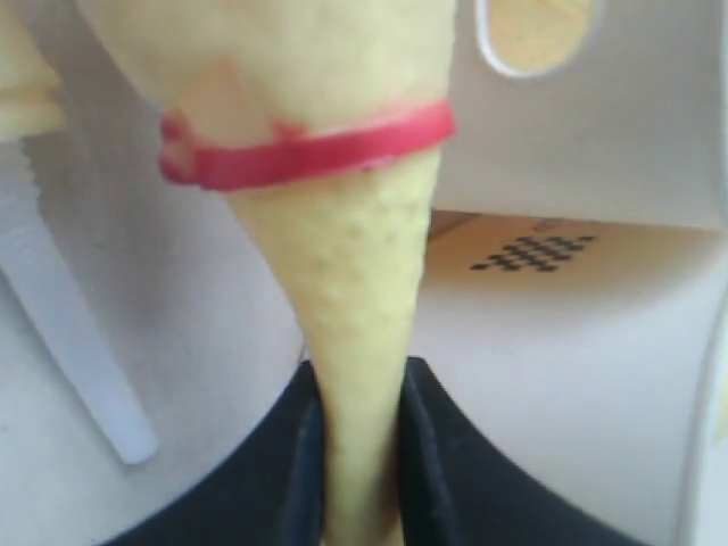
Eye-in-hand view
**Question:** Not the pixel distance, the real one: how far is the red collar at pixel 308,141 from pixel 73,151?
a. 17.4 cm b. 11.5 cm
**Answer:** b

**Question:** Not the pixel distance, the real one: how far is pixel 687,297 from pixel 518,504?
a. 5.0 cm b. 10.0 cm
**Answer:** b

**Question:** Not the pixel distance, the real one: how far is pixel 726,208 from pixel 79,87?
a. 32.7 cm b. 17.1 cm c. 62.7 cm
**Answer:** b

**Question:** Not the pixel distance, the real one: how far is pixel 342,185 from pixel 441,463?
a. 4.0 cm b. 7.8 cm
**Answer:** a

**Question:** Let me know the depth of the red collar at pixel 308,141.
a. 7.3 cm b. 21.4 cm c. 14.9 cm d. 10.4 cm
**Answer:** a

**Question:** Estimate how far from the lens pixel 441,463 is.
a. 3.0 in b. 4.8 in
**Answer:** a

